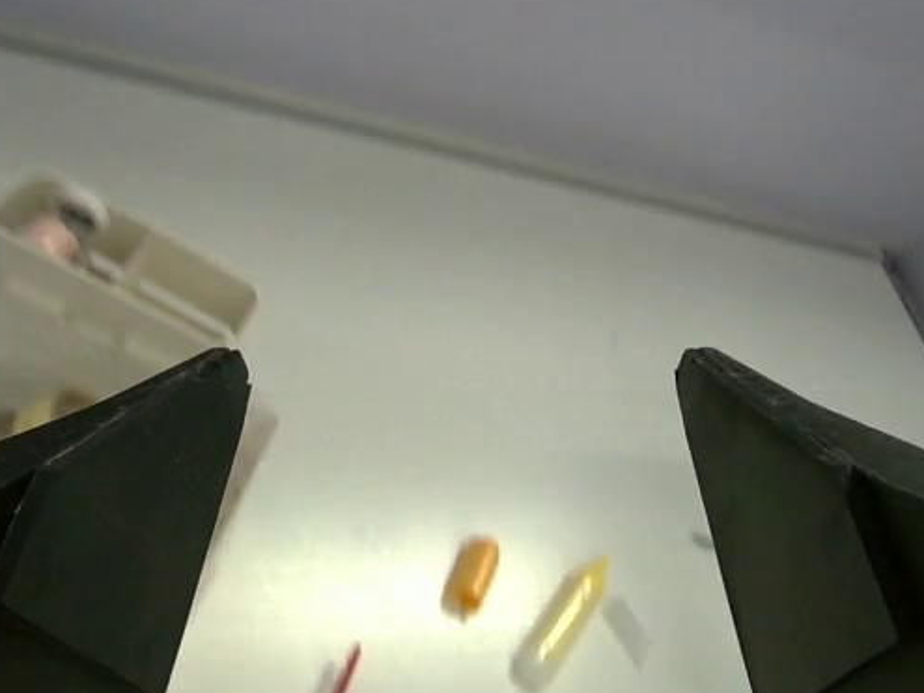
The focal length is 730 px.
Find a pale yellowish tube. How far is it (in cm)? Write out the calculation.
Position in the image: (544, 652)
Endpoints: (519, 686), (605, 557)
Size in pixels = sqrt((605 - 519)^2 + (686 - 557)^2) = 155 px
True size ≈ 10.3 cm
Distance = focal length * true size / size in pixels = 730 * 10.3 / 155 = 48.5 cm
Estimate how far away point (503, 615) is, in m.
0.461
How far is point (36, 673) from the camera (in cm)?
8.3
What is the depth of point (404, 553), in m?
0.459
